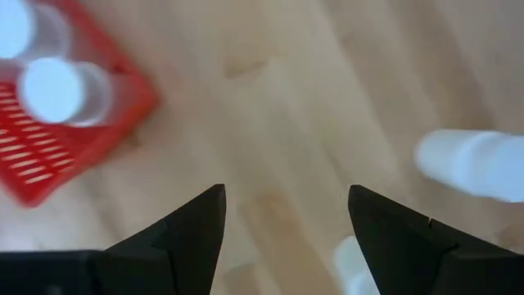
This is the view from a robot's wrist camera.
### how far ahead of the gripper tips is the red basket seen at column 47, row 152 along its axis
Roughly 9.0 centimetres.

### With respect to the gripper, is the red basket located on the left or on the right?
Left.

